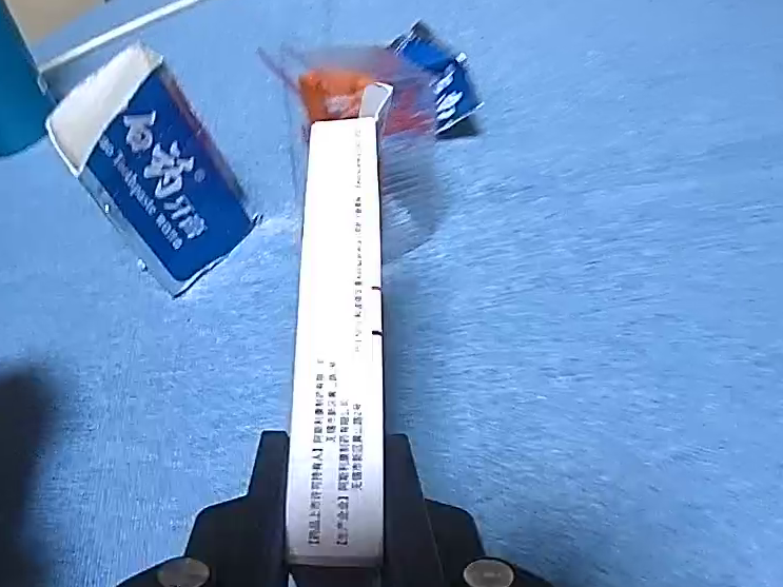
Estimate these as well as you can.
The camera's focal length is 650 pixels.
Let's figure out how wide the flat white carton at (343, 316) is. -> approx. 15 millimetres
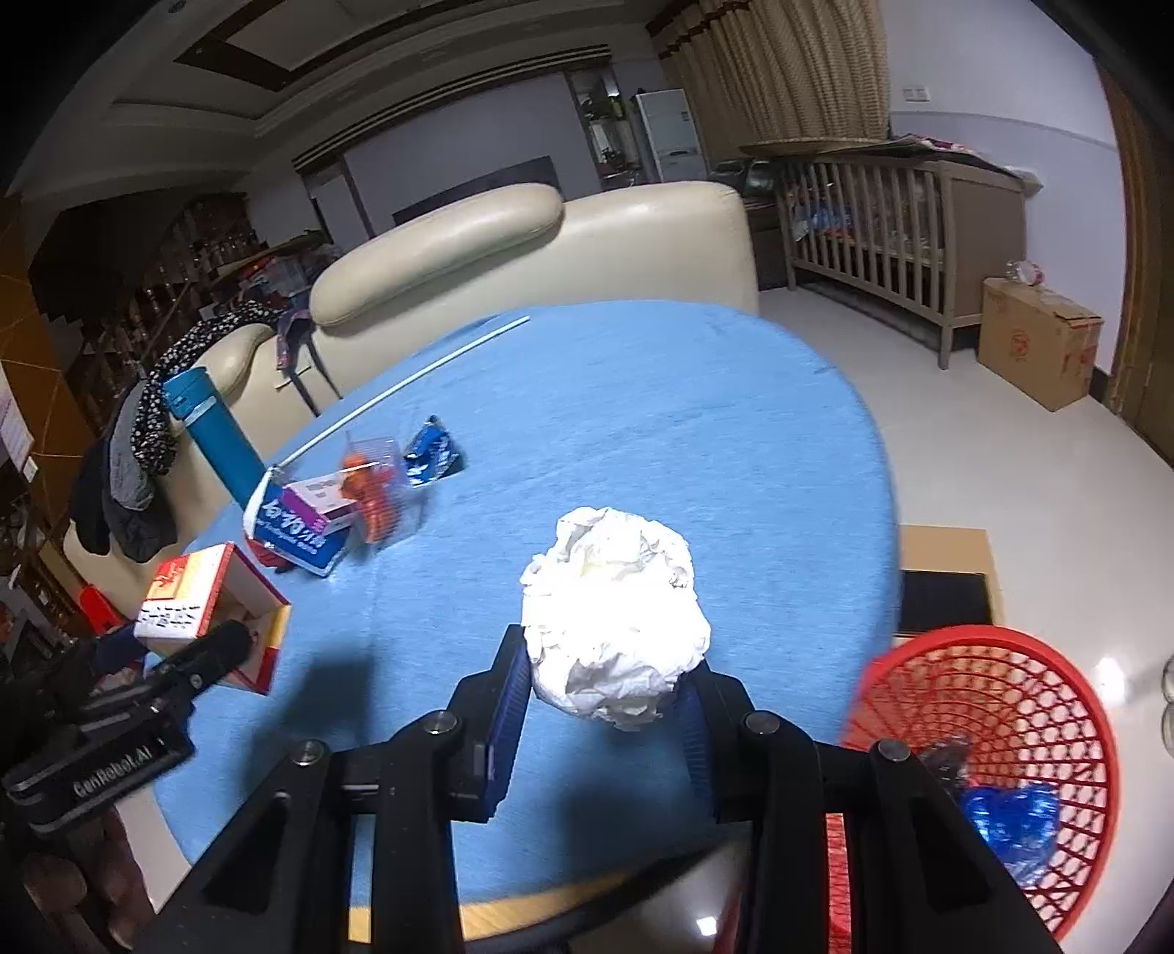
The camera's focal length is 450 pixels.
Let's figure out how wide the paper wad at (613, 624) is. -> approx. 46 millimetres
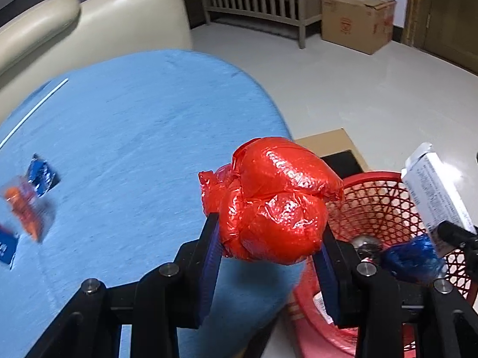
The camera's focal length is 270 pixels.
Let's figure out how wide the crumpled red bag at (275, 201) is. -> approx. 52 millimetres
